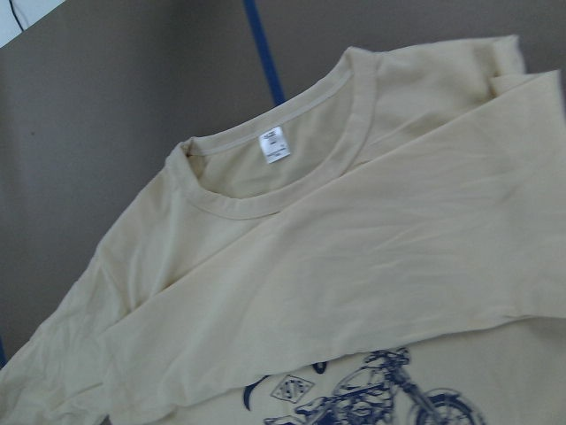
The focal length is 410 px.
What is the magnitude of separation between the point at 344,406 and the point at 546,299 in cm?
16.2

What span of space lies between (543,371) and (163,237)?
1.026ft

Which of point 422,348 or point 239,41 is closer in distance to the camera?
point 422,348

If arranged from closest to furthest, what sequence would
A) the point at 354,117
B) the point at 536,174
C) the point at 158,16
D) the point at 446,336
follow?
the point at 536,174, the point at 446,336, the point at 354,117, the point at 158,16

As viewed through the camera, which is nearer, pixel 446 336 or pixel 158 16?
pixel 446 336

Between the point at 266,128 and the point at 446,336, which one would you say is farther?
the point at 266,128

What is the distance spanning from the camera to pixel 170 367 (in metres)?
0.36

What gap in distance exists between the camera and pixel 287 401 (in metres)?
0.33

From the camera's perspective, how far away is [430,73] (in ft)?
0.96

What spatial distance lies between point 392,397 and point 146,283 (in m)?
0.24

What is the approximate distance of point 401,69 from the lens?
0.986 ft

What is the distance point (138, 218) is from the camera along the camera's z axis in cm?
38.8

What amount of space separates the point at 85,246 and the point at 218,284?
16.1 cm

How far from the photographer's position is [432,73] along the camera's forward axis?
0.962ft

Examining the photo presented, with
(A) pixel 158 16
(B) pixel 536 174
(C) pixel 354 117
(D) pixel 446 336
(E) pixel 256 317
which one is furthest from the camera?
(A) pixel 158 16

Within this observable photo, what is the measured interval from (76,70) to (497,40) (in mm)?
391

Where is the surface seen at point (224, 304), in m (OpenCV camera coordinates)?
(-0.051, 0.079, 0.348)

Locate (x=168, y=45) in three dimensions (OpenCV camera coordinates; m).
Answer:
(-0.108, -0.155, 0.382)

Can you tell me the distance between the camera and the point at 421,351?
292 mm

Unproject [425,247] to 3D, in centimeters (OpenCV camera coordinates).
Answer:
(10.1, 2.6, 29.2)

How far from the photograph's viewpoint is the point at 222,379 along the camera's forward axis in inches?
13.50

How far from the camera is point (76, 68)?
424mm

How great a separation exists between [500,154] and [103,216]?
354 millimetres
